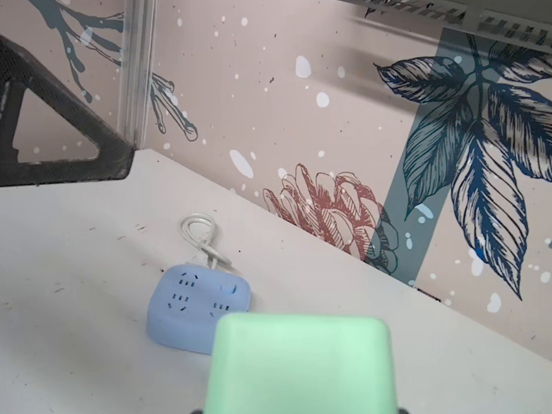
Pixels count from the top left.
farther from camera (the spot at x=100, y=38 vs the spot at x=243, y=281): The spot at x=100, y=38.
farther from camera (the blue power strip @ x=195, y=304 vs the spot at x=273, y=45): The spot at x=273, y=45.
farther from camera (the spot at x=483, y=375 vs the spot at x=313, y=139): The spot at x=313, y=139.
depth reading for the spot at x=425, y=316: 52.3 centimeters.
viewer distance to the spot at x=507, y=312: 54.7 centimeters.
